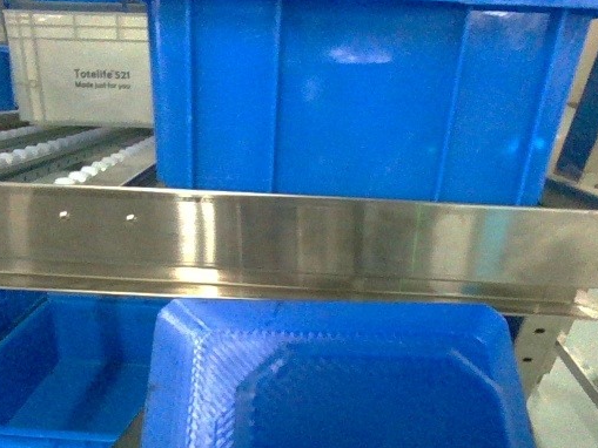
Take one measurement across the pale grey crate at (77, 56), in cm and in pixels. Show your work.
Physical size ≈ 21.8 cm
Edge pixels: (77, 11), (77, 123)
Size in the image = 123 - 11 = 112 px
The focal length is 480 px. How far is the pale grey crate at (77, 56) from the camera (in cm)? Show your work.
Depth = focal length · physical size / size in the image = 480 · 21.8 / 112 = 93.4 cm
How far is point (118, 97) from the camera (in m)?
0.999
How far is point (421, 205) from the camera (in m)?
0.379
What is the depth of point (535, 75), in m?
0.352
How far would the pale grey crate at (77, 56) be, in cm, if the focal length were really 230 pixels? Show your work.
Depth = focal length · physical size / size in the image = 230 · 21.8 / 112 = 44.8 cm
